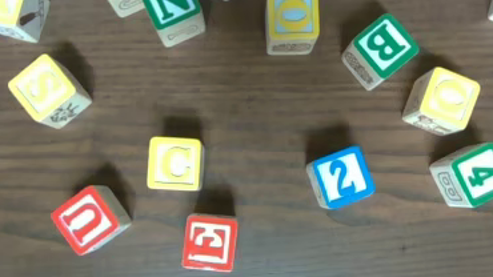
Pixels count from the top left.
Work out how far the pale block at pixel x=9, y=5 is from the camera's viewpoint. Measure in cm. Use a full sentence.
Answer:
The camera is separated from the pale block at pixel x=9, y=5 by 25.1 cm.
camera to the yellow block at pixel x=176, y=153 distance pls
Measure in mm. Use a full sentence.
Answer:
Measured from the camera, the yellow block at pixel x=176, y=153 is 249 mm away.
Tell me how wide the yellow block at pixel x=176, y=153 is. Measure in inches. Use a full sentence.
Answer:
The width across the yellow block at pixel x=176, y=153 works out to 1.2 in.
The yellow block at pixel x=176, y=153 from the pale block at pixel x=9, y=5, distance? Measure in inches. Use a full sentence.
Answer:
The estimated distance from the pale block at pixel x=9, y=5 to the yellow block at pixel x=176, y=153 is 5.2 in.
